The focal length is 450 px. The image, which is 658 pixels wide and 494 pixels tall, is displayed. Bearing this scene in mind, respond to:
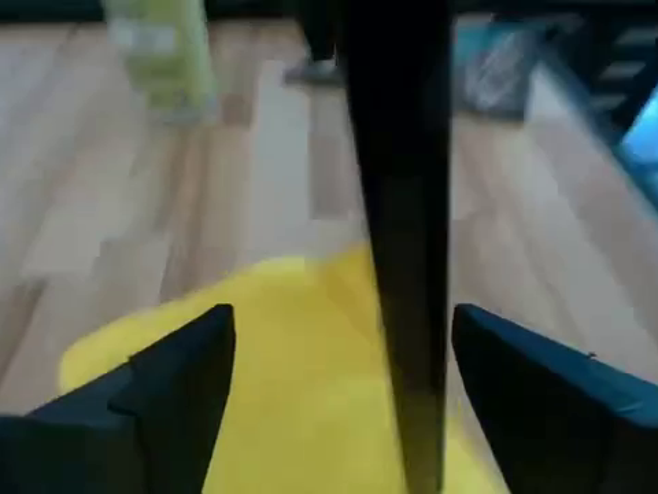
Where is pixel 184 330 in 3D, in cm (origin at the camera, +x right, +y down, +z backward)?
(-2.9, 1.7, -8.8)

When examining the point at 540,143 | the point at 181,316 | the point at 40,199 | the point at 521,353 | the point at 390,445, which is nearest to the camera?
the point at 521,353

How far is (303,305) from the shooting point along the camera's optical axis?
0.812 ft

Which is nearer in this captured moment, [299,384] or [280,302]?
[299,384]

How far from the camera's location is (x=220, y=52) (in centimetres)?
45.7

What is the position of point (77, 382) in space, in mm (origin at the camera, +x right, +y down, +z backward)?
(-126, 68, -214)

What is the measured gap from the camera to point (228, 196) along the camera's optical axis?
0.309 metres

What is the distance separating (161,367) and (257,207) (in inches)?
9.38

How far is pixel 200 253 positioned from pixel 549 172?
255 millimetres

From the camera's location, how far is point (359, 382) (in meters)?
0.219

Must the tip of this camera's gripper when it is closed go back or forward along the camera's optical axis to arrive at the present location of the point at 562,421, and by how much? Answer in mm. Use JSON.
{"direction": "back", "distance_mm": 40}

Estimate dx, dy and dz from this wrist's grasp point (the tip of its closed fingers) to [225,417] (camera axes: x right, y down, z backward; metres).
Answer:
(-0.054, 0.061, -0.096)

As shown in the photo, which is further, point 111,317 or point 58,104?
point 58,104

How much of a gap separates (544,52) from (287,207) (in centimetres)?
33.4

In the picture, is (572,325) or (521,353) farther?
(572,325)

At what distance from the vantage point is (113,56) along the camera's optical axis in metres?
0.449

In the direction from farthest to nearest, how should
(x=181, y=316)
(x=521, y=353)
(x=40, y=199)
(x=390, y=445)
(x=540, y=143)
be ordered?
(x=540, y=143), (x=40, y=199), (x=181, y=316), (x=390, y=445), (x=521, y=353)

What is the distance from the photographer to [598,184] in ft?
1.061

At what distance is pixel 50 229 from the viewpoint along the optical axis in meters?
0.285

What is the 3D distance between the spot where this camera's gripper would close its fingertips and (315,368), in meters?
0.122

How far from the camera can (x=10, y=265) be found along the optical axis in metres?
0.264

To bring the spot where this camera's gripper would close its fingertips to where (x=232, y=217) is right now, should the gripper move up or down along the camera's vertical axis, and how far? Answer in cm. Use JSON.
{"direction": "up", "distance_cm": 4.0}

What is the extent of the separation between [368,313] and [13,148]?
31.5 cm

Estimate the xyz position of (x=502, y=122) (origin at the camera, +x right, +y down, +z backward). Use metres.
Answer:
(0.143, -0.102, -0.374)

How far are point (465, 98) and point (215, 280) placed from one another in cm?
27.0

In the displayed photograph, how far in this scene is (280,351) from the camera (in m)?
0.229

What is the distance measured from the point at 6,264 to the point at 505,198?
1.081 feet
